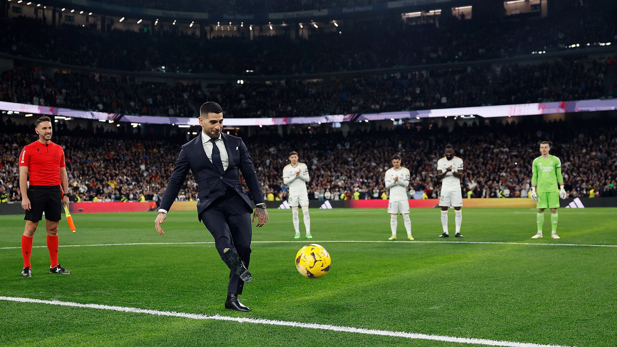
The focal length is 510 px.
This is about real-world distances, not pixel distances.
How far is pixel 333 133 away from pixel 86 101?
23283mm

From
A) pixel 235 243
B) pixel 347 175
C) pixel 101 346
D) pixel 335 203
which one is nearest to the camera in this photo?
pixel 101 346

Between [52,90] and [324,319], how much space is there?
46125 millimetres

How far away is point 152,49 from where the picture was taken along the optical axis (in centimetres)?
5366

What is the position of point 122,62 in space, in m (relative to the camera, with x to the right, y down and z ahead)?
(-18.51, -11.06, 51.06)

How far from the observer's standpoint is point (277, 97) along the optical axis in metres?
53.1

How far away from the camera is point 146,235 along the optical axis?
16.2 meters

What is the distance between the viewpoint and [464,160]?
1700 inches

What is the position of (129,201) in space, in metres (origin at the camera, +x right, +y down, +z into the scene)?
(-14.39, 2.23, 41.19)

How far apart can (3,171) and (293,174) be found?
102ft

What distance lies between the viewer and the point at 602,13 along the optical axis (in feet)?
150

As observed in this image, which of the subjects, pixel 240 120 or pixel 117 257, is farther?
pixel 240 120

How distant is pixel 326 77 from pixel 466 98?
15.3m

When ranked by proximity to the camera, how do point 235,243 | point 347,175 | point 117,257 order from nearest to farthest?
point 235,243
point 117,257
point 347,175

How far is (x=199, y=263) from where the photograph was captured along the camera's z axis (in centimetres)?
948

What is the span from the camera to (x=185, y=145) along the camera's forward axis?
18.9 feet

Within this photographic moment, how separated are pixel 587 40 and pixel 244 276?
157 ft

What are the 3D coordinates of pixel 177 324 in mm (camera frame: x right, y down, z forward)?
(-1271, 1461, 4965)

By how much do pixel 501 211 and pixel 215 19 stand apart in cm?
3833

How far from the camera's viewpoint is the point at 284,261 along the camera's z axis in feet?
31.9

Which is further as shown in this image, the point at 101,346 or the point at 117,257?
the point at 117,257

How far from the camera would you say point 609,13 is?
45.0 metres
